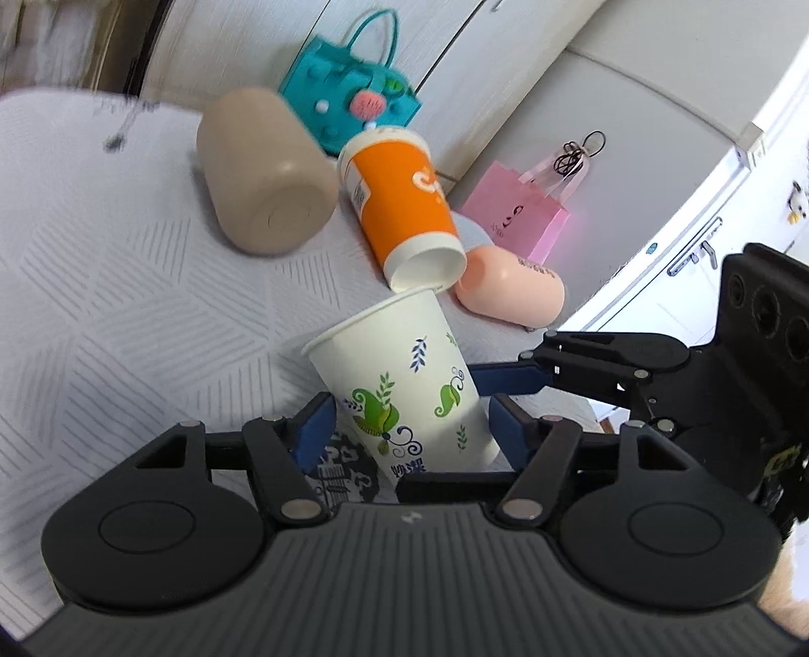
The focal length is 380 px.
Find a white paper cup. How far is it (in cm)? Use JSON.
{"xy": [394, 370], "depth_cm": 13.3}
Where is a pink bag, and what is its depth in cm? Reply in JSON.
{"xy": [524, 220], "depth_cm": 93.0}
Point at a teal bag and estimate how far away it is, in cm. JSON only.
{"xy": [341, 94], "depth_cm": 66.6}
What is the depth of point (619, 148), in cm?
79.1
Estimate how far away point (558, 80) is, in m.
0.97
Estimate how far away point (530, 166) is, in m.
1.03
